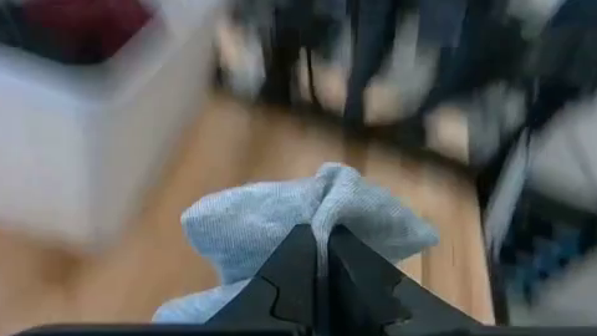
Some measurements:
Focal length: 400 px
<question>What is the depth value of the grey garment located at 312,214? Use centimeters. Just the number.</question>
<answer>10.9</answer>
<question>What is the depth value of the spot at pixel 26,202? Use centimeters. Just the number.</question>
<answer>33.6</answer>
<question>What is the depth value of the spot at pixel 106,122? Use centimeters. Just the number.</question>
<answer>26.7</answer>
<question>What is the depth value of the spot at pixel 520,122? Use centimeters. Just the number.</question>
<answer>57.9</answer>
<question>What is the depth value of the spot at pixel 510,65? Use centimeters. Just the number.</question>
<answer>22.3</answer>
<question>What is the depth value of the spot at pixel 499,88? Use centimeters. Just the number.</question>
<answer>23.5</answer>
